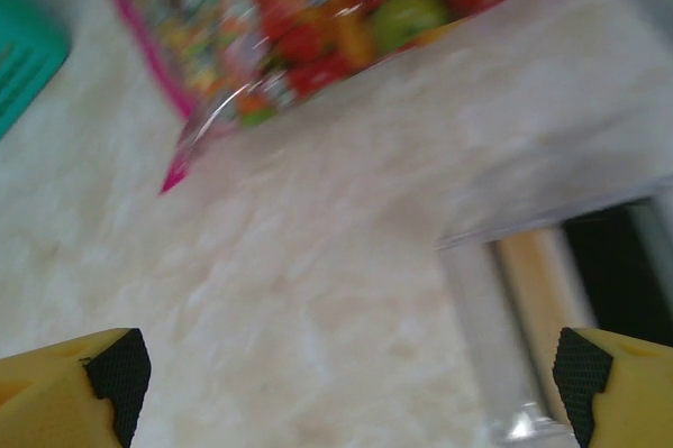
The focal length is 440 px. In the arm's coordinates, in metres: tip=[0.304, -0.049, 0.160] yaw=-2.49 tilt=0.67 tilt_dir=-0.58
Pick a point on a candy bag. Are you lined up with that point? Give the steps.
Candy bag: pixel (254, 9)
Going straight down, the gripper lands at: (424, 297)
Error right in the image ≈ -0.082 m
Error up in the image ≈ 0.153 m
Image right, in the arm's axes = (cos(yaw), sin(yaw)) = (cos(-2.49), sin(-2.49)) = (-0.795, -0.606)
Image up, in the arm's axes = (-sin(yaw), cos(yaw)) = (0.606, -0.795)
Move = error right · image right + error up · image up = -0.082 · (-0.795, -0.606) + 0.153 · (0.606, -0.795) = (0.158, -0.072) m
Goal = tip + move = (0.304, -0.049) + (0.158, -0.072) = (0.462, -0.121) m
Length of the move = √(0.158² + (-0.072)²) = 0.174 m
Lined up (within 0.02 m)? 0.174 ≥ 0.02, so no
